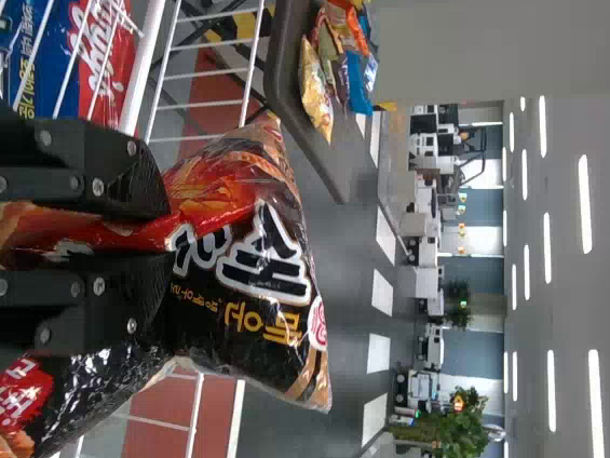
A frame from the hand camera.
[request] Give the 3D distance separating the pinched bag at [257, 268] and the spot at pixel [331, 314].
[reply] 3.938 m
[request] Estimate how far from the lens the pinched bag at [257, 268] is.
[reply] 0.172 m
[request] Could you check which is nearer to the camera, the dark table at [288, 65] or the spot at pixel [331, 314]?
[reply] the dark table at [288, 65]
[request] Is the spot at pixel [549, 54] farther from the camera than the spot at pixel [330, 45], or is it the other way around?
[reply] the spot at pixel [549, 54]
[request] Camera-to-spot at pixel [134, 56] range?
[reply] 0.337 m
